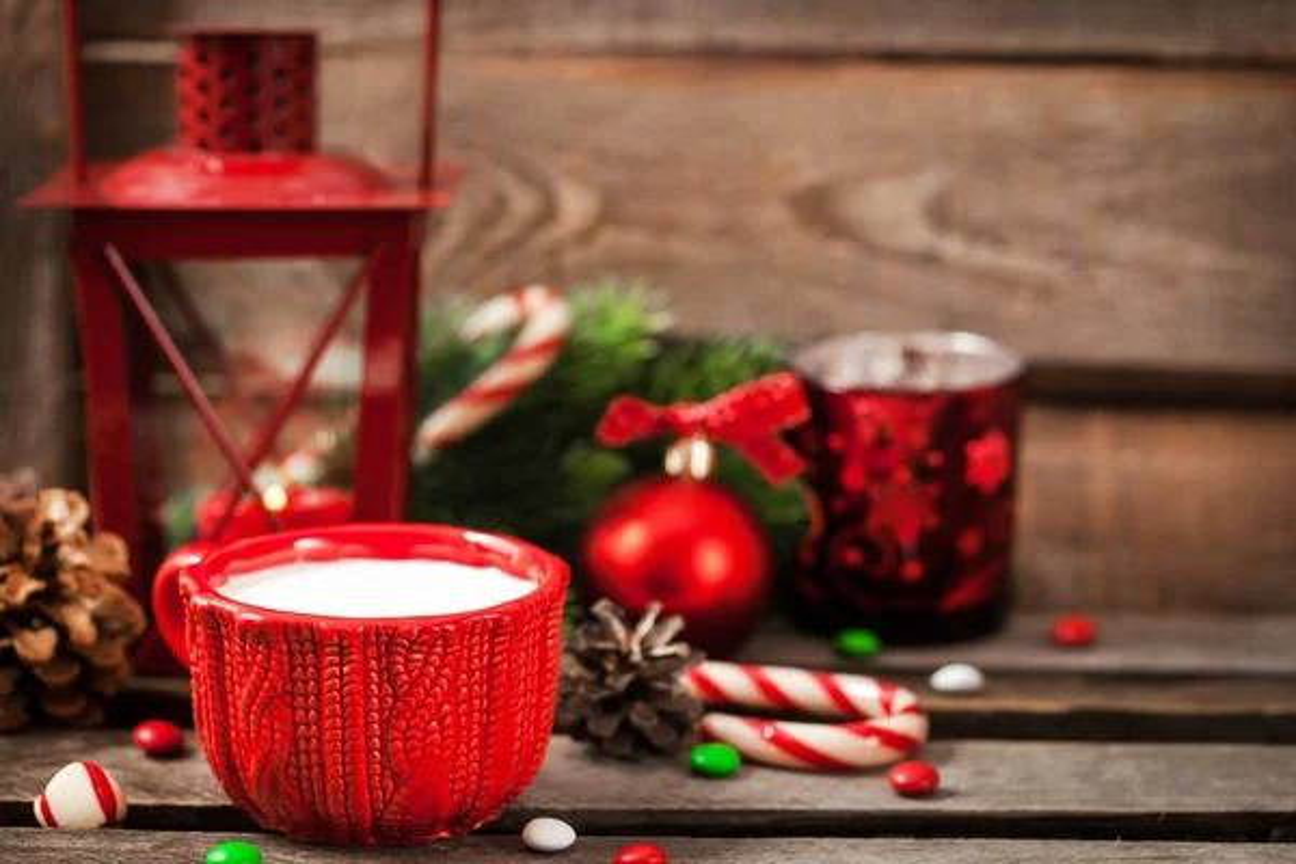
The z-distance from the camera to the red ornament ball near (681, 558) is 93 centimetres.
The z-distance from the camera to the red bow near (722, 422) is 95 centimetres.
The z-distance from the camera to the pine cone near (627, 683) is 86 centimetres.
